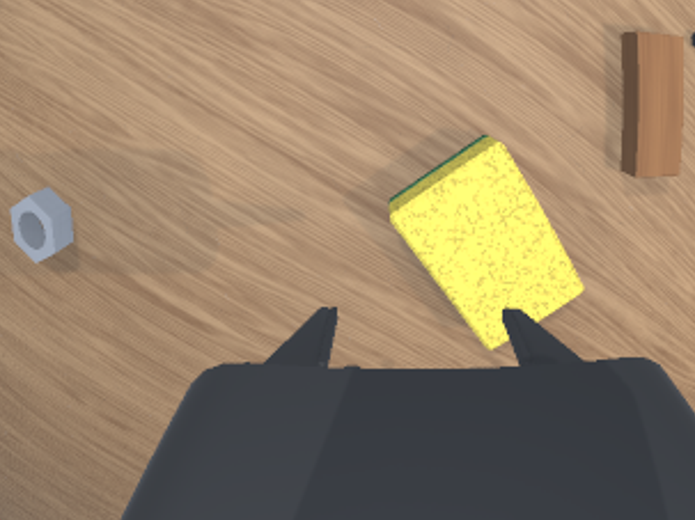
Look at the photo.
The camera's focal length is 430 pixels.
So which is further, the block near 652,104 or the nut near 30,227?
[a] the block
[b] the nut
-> b
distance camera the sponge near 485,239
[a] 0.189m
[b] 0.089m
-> a
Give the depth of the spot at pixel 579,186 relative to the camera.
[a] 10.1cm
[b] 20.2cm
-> b
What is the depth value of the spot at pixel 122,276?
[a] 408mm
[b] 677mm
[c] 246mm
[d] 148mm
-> c
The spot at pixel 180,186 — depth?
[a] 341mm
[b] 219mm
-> b
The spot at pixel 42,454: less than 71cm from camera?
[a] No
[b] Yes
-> b
